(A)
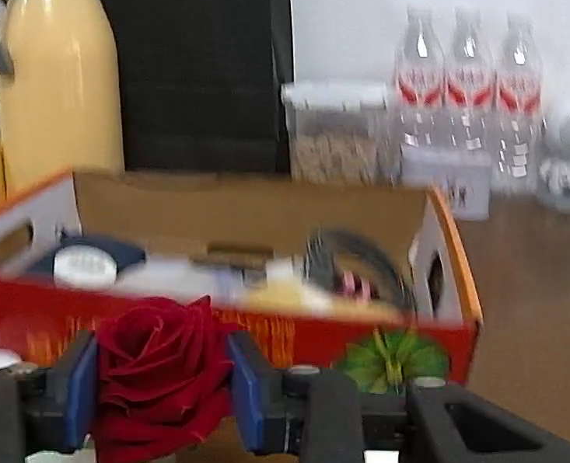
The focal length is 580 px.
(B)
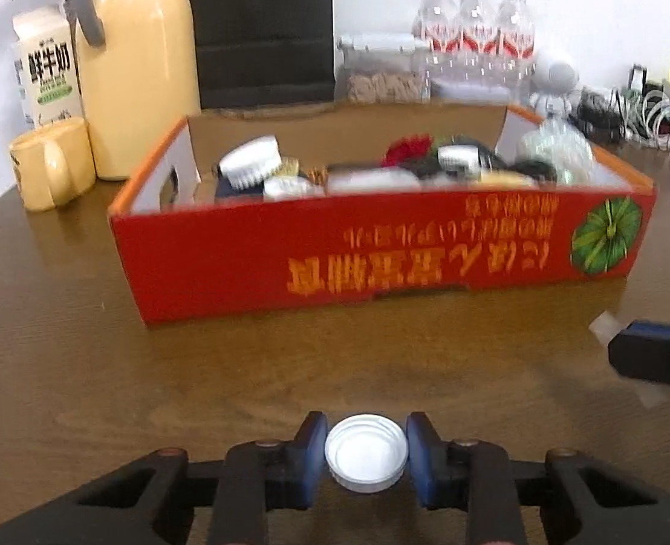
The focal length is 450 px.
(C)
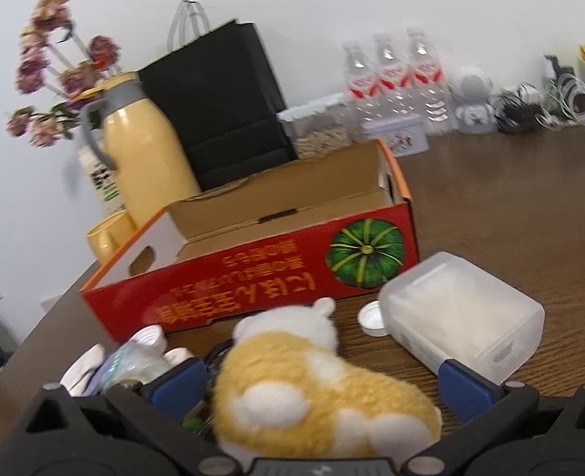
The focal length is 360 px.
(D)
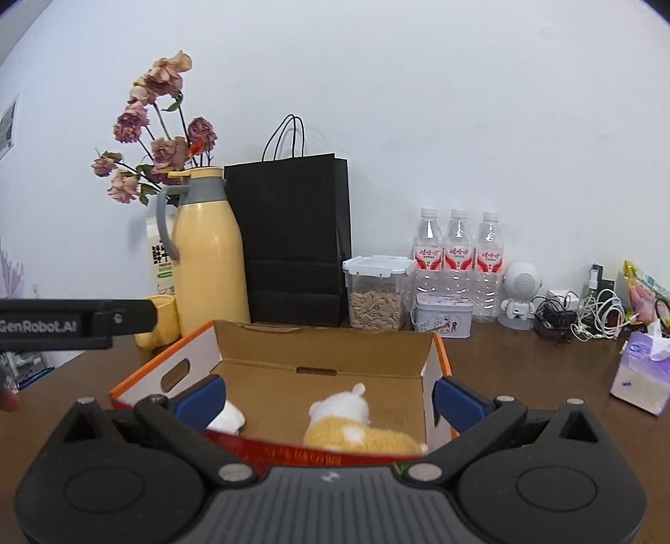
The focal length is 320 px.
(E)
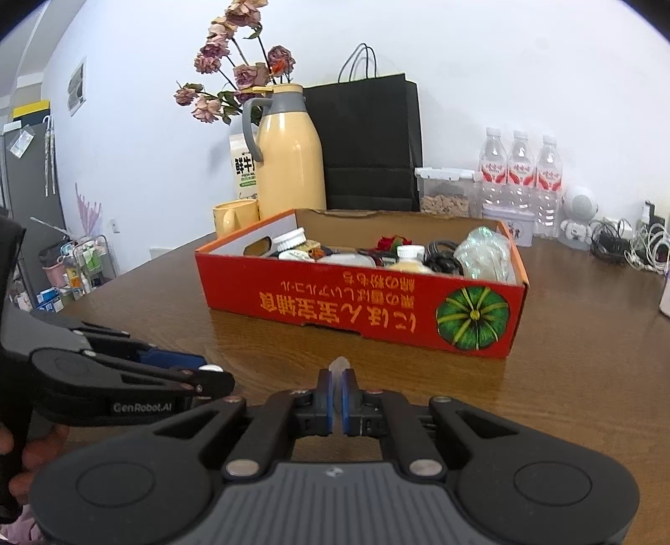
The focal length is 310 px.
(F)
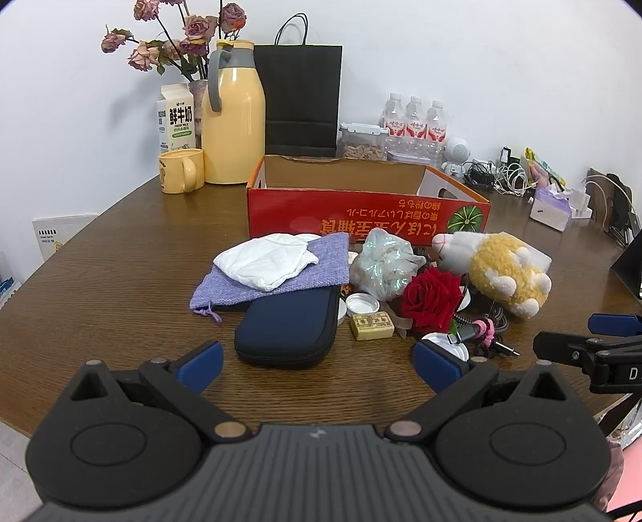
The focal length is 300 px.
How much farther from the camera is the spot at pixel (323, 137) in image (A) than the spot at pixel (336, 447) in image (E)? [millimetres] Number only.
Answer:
450
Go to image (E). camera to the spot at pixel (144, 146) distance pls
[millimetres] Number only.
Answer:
1025
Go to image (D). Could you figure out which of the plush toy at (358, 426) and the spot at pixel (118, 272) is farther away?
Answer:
spot at pixel (118, 272)
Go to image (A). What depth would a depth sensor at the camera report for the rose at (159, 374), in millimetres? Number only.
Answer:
125
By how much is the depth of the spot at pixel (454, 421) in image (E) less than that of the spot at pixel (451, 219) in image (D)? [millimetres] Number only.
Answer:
547
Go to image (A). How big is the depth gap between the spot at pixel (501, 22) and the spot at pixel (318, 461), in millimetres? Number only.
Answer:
591
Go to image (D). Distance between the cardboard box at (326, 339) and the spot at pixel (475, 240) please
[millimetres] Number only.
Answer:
386
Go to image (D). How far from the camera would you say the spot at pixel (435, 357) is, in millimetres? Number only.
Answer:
365
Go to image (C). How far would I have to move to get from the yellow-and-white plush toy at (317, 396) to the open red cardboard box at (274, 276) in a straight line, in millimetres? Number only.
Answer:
157
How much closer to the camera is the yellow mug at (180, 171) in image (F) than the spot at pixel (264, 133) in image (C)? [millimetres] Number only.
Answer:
125
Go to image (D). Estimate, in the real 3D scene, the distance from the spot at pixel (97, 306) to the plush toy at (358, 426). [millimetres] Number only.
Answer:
216
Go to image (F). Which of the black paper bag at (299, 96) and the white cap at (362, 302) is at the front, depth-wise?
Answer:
white cap
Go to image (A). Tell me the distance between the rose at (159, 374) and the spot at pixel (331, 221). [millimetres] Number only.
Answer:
370
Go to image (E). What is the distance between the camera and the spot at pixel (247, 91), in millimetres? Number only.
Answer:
531
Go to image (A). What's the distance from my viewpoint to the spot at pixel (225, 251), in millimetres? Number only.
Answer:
510
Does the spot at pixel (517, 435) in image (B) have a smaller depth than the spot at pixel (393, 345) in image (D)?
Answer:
Yep
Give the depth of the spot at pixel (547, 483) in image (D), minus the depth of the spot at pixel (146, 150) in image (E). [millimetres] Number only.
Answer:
-989
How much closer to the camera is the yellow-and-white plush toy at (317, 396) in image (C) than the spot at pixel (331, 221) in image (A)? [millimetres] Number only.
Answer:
362
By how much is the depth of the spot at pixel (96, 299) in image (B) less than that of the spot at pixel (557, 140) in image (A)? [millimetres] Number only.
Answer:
372
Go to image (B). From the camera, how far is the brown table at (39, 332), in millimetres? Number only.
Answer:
243
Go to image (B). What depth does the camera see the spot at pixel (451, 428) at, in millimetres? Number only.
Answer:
179
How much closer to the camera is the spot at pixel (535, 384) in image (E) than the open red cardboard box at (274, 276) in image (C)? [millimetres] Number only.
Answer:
74
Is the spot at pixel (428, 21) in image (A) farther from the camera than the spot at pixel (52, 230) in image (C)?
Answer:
Nope
